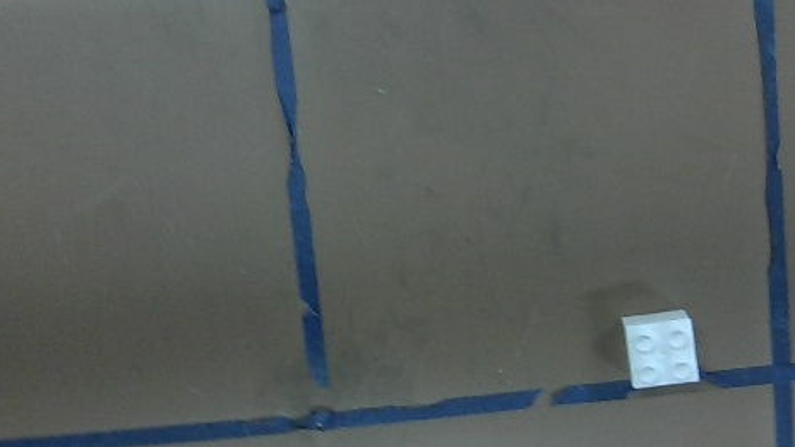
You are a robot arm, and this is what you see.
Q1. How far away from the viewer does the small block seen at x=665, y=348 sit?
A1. 38.4cm from the camera.

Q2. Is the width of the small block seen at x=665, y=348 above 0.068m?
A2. no

